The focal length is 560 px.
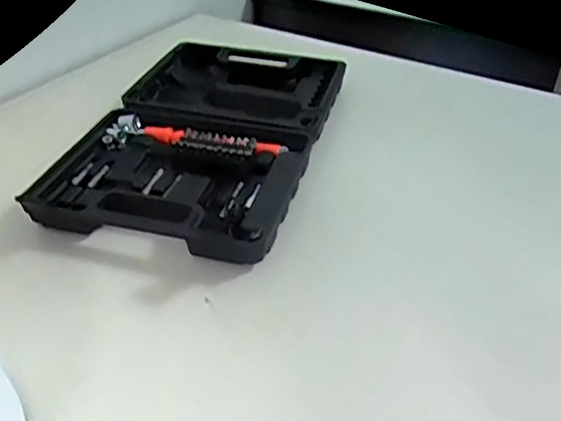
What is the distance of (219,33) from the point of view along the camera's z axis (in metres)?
0.814

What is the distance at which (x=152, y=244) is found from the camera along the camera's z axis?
0.444 metres

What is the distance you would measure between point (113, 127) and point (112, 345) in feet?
0.815

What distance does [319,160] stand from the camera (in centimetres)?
68.4

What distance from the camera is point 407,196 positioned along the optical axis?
1.849 feet

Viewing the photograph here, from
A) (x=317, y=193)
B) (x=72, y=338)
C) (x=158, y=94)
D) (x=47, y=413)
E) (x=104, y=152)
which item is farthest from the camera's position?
(x=317, y=193)

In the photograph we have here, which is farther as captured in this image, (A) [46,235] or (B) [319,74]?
(B) [319,74]

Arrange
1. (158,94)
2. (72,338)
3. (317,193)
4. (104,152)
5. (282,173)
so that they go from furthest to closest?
(317,193)
(158,94)
(104,152)
(282,173)
(72,338)

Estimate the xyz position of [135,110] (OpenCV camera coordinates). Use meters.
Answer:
(-0.149, -0.103, 0.577)

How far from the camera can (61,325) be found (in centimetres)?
39.9

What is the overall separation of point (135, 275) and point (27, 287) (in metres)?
0.081

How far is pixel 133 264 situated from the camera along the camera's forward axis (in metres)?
0.435

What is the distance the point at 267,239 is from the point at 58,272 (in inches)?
6.48

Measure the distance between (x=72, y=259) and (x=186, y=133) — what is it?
16.8 cm

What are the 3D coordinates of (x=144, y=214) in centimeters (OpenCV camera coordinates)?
(-11.0, 0.3, 45.3)

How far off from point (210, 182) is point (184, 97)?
181 mm

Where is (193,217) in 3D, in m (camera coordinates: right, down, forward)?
(-0.067, 0.005, 0.432)

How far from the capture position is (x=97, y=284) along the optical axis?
0.425 m

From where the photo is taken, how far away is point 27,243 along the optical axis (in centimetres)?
45.4

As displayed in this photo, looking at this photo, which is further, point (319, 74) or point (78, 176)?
point (319, 74)

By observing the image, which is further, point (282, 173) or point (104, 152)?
point (104, 152)

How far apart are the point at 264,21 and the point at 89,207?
2.288ft

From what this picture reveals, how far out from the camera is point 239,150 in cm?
50.7
